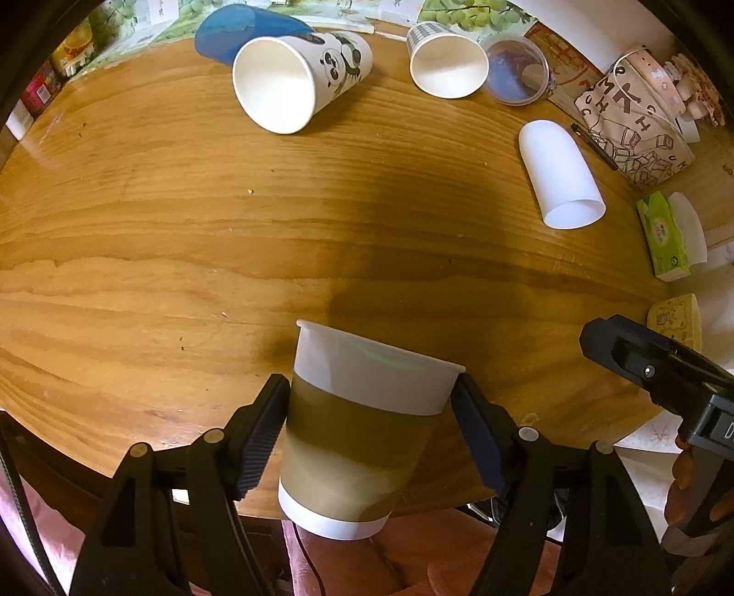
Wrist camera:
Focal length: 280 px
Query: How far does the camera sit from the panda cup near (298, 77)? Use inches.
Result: 4.9 in
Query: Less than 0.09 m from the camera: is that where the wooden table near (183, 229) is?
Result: no
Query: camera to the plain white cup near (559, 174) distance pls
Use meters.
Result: 0.162 m
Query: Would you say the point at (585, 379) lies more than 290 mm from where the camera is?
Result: no
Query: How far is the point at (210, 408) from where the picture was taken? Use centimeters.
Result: 12.7 cm
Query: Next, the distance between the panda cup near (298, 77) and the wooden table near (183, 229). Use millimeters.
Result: 115 mm
